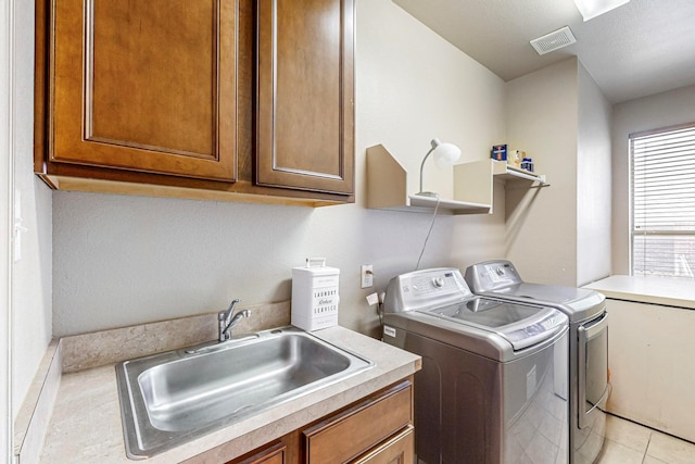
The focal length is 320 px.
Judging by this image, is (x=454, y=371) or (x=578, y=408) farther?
(x=578, y=408)

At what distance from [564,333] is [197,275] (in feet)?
5.45

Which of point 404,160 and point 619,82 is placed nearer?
point 404,160

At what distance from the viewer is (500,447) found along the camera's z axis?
120 centimetres

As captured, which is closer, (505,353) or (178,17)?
(178,17)

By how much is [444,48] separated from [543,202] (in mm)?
1431

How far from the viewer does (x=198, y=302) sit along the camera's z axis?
4.06ft

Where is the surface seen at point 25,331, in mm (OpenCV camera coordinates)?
(-655, 203, 654)

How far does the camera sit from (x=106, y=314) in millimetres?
1056

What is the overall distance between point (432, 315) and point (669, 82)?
10.5 feet

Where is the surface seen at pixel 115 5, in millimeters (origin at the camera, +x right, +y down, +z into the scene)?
(-576, -561, 799)

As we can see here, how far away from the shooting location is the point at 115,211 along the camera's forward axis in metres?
1.07

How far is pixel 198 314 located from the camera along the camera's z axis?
122 centimetres

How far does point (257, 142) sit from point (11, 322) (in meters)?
0.73

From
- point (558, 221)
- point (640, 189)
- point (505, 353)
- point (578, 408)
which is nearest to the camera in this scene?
point (505, 353)

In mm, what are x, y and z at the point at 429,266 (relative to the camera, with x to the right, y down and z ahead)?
(544, 231, 2135)

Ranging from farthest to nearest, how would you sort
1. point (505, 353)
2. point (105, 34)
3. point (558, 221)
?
1. point (558, 221)
2. point (505, 353)
3. point (105, 34)

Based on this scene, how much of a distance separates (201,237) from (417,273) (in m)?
1.10

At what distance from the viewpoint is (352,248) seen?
5.67 ft

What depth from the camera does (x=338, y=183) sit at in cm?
126

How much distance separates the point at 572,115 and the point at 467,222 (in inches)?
45.4

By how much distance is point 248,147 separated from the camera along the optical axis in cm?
103

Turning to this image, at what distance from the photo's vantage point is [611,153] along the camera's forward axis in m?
3.24
